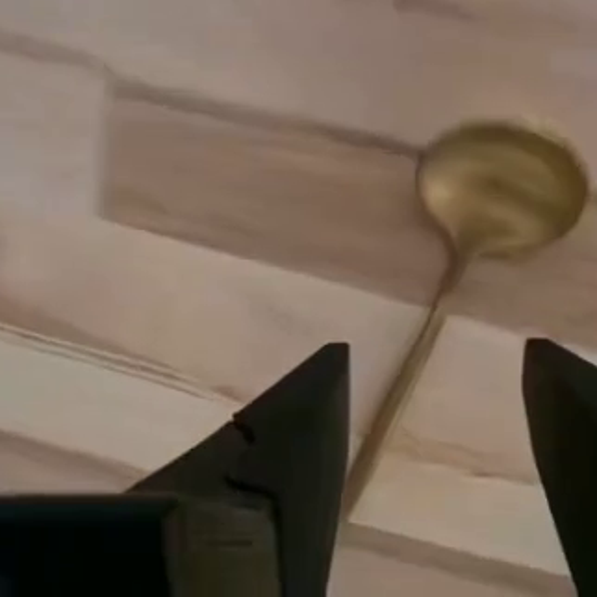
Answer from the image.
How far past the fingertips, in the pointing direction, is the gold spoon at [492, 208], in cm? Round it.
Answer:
approximately 5 centimeters
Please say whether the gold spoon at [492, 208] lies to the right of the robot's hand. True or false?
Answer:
true
